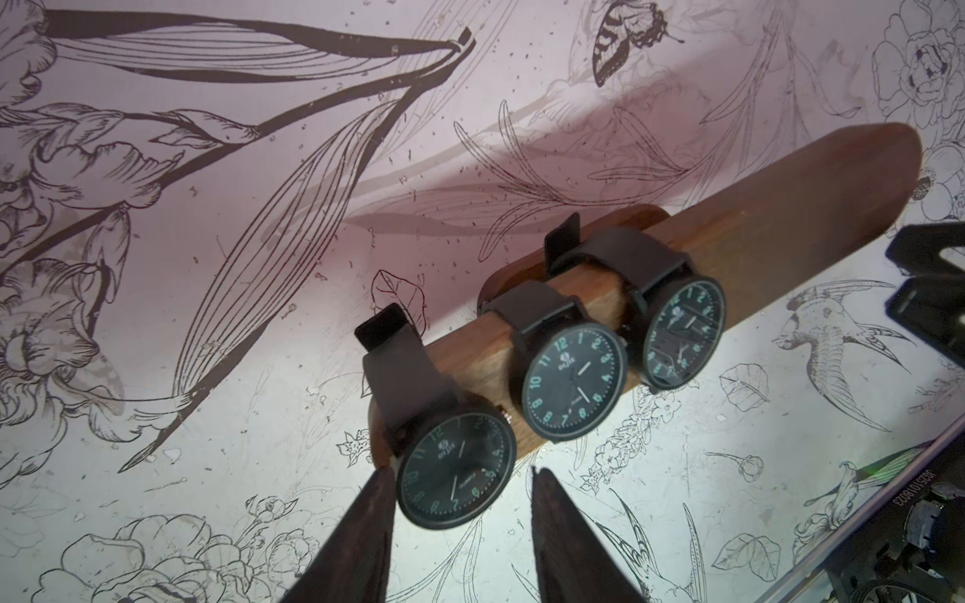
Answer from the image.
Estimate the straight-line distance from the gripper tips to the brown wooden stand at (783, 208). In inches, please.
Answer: 6.0 inches.
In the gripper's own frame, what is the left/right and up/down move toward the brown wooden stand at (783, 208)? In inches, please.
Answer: Right by 4.8 inches, up by 2.2 inches.
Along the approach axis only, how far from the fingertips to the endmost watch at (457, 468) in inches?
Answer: 0.2 inches.
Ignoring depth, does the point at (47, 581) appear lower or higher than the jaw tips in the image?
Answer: Lower.
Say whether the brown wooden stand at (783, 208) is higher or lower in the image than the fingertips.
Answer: Higher.
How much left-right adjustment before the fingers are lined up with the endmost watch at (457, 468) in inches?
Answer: Left by 0.1 inches.
